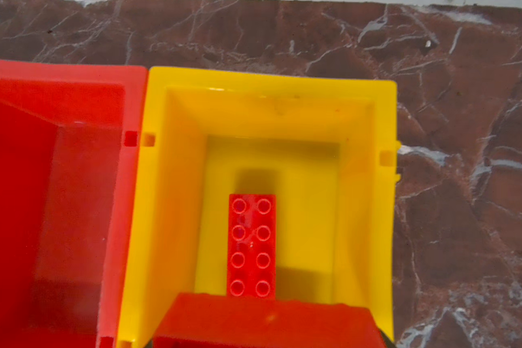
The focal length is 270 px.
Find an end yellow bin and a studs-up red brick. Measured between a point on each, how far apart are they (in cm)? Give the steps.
End yellow bin: pixel (297, 138), depth ~ 20.0 cm
Studs-up red brick: pixel (251, 208), depth ~ 18.0 cm
Offset across the image ~ 5.6 cm
Depth offset = 20.0 - 18.0 = 2.0 cm
Total distance = sqrt(offset across the image**2 + depth offset**2) = sqrt(5.6**2 + 2.0**2) = 5.9 cm
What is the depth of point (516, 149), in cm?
19.7
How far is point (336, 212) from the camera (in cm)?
19.7
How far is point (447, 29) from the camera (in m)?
0.208
